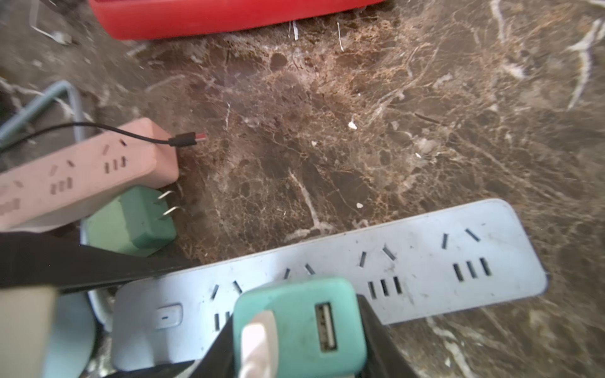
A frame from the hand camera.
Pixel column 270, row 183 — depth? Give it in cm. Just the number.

16.1

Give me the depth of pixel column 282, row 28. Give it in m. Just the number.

0.191

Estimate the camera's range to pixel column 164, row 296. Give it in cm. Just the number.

12.3

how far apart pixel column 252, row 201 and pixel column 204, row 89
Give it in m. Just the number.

0.109

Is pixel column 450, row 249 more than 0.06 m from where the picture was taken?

yes

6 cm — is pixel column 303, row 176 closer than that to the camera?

no

